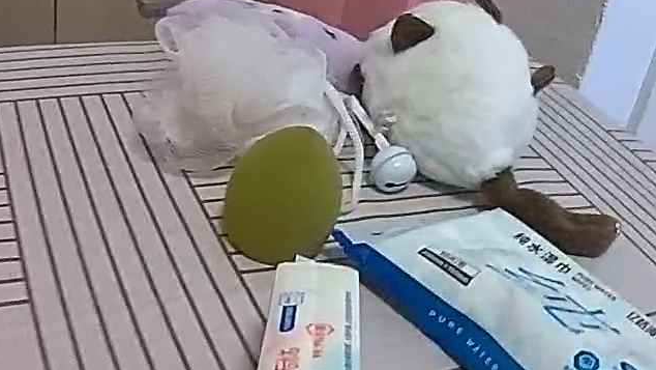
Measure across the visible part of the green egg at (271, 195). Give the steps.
Actual size ~ 3.9 cm
Opposite edges: (226, 195), (341, 195)
Apparent size = 341 - 226 = 115 px
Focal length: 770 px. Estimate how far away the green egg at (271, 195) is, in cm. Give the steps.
Depth = focal length * actual size / apparent size = 770 * 3.9 / 115 = 26.1 cm
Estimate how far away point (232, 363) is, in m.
0.229
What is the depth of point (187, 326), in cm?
23.7
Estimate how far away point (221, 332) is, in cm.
23.9
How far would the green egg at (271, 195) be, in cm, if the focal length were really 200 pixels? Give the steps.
Depth = focal length * actual size / apparent size = 200 * 3.9 / 115 = 6.8 cm
